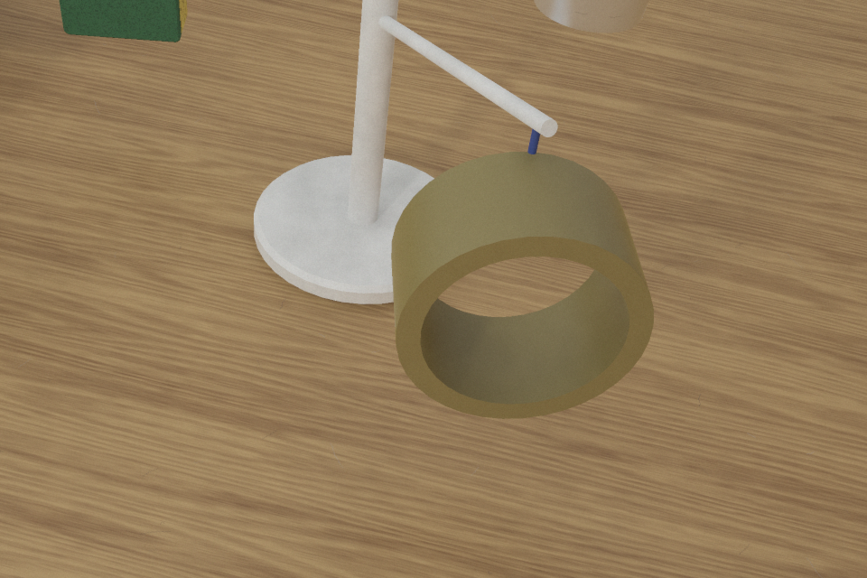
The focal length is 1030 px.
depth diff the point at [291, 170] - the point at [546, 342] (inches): 8
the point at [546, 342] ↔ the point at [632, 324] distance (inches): 2
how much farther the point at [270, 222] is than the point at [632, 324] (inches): 8
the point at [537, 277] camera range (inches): 23
